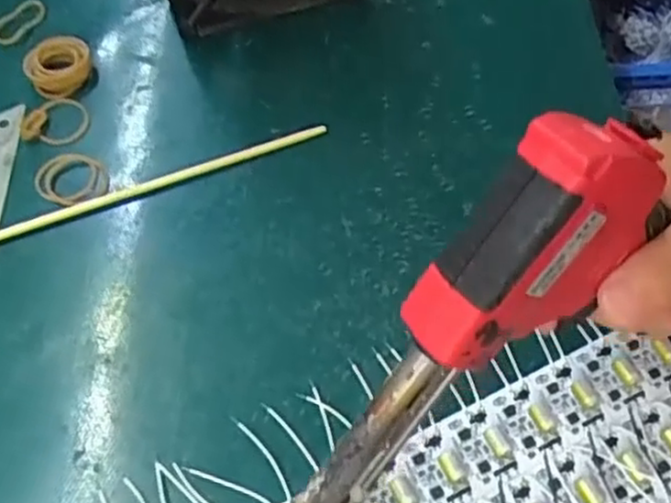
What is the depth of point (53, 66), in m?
0.403
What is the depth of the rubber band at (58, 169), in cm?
37.4
